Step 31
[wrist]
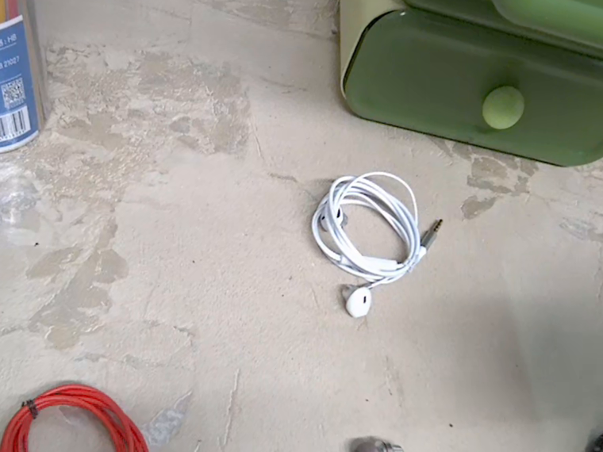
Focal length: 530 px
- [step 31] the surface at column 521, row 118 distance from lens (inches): 14.8
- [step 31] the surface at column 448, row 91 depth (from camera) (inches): 14.3
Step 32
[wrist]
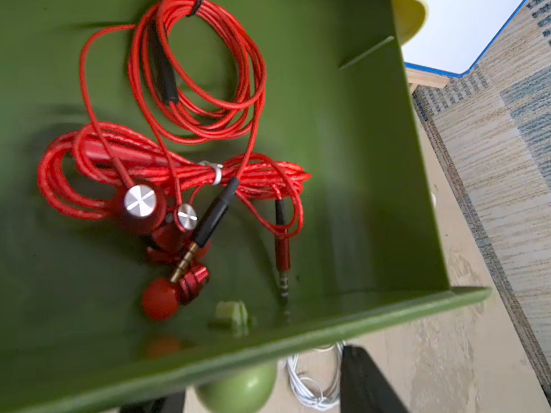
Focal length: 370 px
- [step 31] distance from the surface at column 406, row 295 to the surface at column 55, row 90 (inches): 9.3
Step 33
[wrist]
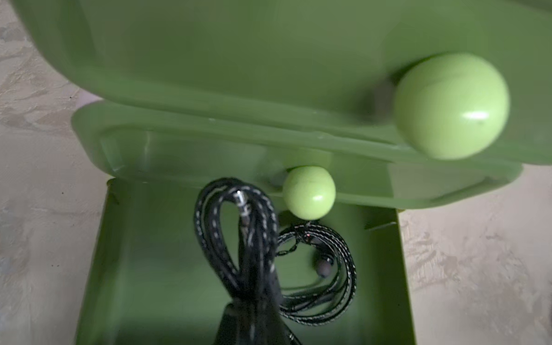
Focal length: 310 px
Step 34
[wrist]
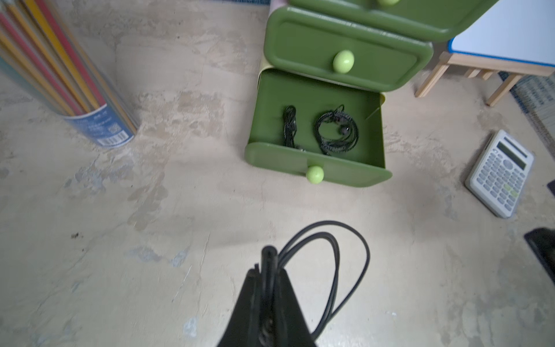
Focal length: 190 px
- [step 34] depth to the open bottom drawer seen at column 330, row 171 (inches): 10.4
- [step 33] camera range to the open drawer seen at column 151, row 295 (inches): 8.1
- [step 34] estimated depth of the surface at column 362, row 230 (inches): 11.2
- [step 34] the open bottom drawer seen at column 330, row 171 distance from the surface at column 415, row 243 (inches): 6.8
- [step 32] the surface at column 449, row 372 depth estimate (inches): 17.7
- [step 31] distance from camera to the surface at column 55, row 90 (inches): 12.7
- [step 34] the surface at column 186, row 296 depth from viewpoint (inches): 8.8
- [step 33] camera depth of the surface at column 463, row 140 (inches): 2.8
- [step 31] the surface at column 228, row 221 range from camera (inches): 11.9
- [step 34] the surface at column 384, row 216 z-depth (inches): 11.7
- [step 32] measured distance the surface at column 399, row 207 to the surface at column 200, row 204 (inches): 3.5
